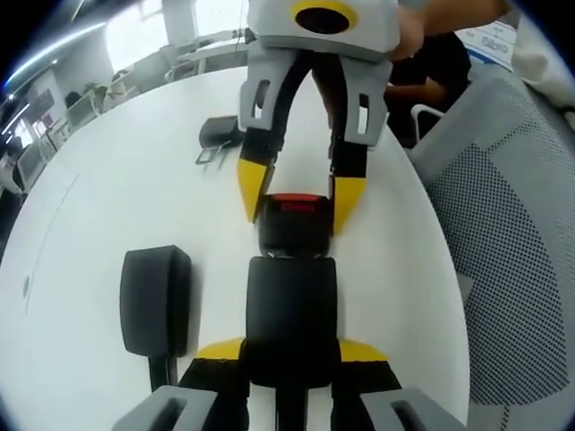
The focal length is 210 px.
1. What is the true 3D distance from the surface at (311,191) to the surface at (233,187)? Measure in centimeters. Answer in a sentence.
The 3D distance between the surface at (311,191) and the surface at (233,187) comes to 7.4 centimeters.
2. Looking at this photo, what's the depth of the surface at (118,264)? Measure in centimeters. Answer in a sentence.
From where the picture was taken, the surface at (118,264) is about 14.6 centimeters away.
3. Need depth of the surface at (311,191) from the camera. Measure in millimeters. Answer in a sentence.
The surface at (311,191) sits 192 millimeters from the camera.
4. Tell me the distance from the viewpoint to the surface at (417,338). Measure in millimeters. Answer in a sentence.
The surface at (417,338) appears at a camera distance of 112 millimeters.
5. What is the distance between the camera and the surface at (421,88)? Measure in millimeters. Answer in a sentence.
The range from the camera to the surface at (421,88) is 613 millimeters.
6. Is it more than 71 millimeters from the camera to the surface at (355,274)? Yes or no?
yes
